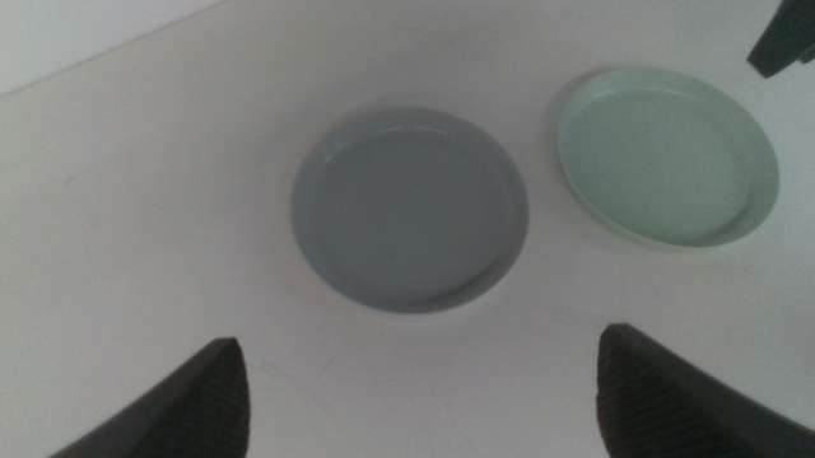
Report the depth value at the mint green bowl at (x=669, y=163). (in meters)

0.523

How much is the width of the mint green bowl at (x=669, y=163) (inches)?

7.6

